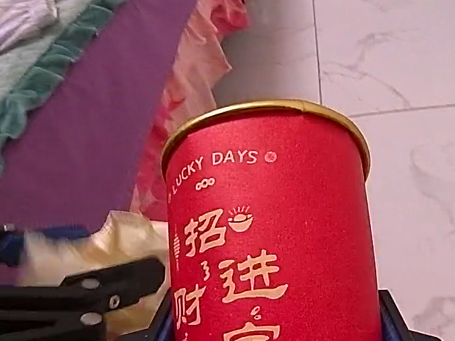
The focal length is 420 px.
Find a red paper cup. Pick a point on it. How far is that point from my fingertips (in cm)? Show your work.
Where the fingertips would meet: pixel (275, 311), depth ≈ 12.9 cm
Red paper cup: pixel (272, 257), depth ≈ 9.0 cm
Forward = object depth - fingertip depth = 9.0 - 12.9 = -3.9 cm
Right of the fingertips ≈ -0.1 cm
Down from the fingertips ≈ -2.3 cm
Distance = √(forward² + right² + down²) = √((-3.9)² + (-0.1)² + (-2.3)²) = 4.5 cm
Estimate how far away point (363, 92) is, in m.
0.98
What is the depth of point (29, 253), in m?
0.19
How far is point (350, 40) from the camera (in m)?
1.12
